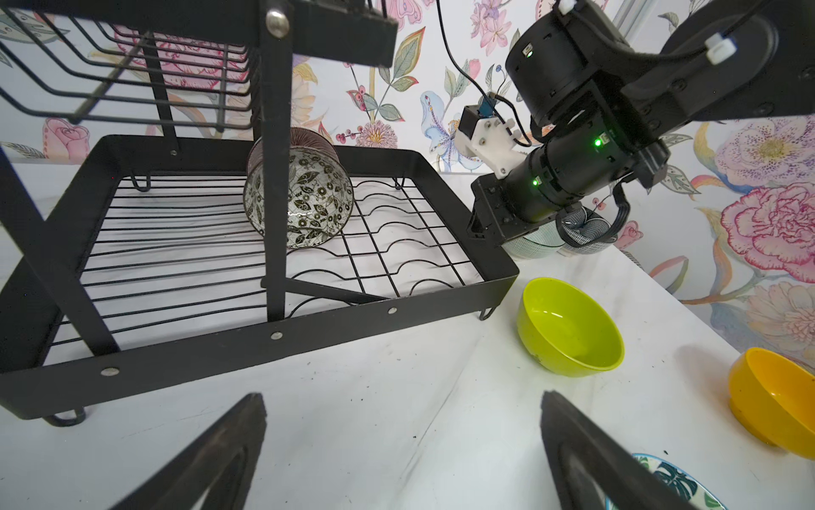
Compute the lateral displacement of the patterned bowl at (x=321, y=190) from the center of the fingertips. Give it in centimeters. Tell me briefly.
For the patterned bowl at (x=321, y=190): 9.9 cm to the left.
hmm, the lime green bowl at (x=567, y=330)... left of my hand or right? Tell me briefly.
Right, judging by the image.
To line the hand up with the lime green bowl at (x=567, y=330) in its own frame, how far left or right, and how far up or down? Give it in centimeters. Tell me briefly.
Go 20.9 cm to the right and 15.9 cm down.
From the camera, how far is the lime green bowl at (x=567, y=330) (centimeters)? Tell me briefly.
Maybe 35.9 cm.
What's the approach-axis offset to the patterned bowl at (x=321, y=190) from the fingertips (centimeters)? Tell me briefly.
Around 29.2 cm forward.
